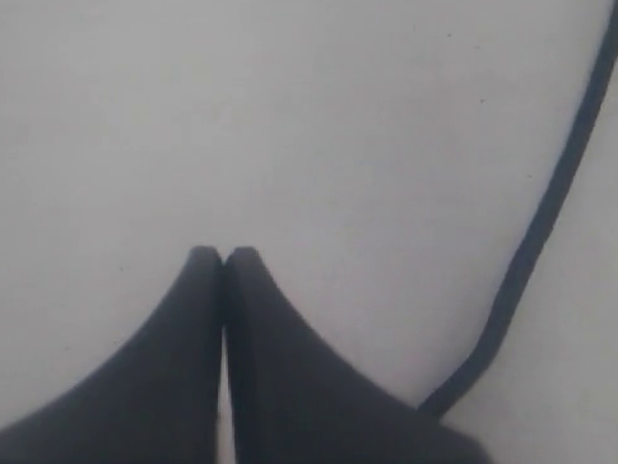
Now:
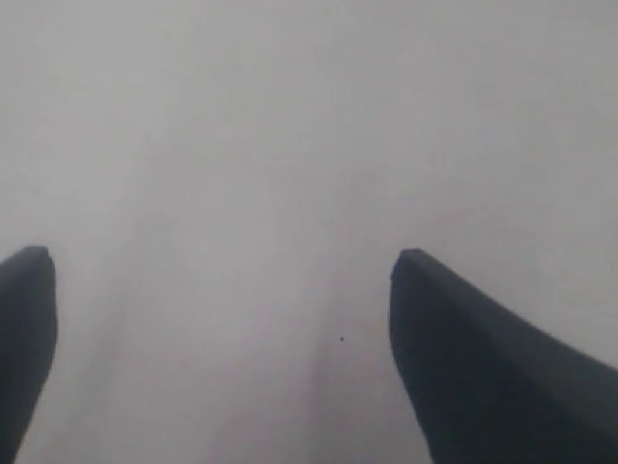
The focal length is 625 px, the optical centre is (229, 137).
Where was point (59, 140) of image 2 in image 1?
out of view
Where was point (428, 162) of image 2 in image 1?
out of view
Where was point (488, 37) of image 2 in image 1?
out of view
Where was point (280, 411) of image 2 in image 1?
[65, 6]
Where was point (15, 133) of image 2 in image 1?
out of view
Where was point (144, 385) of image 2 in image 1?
out of view
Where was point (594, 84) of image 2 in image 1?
out of view
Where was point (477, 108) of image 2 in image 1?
out of view
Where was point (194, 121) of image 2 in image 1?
out of view
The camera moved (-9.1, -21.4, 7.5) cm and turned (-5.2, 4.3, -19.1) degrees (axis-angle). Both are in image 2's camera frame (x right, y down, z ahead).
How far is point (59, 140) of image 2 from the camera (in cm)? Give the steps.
In image 1: out of view, so can't triangulate
Depth by eye ~ 25.7 cm
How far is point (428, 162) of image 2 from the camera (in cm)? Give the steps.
In image 1: out of view, so can't triangulate
Depth by eye ~ 25.6 cm
